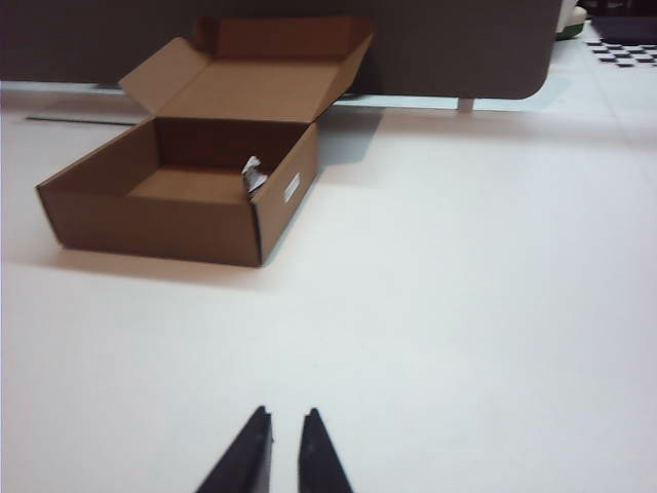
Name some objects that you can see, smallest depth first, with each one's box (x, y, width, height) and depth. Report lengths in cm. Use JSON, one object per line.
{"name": "crumpled silver wrapper", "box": [241, 156, 27, 44], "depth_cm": 48.5}
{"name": "brown cardboard box", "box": [37, 16, 337, 250], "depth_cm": 55.8}
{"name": "dark gray panel", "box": [0, 0, 561, 99], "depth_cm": 63.9}
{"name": "black and white checkerboard", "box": [586, 41, 71, 27], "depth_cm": 89.7}
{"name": "white and green object", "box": [556, 0, 31, 40], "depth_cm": 99.0}

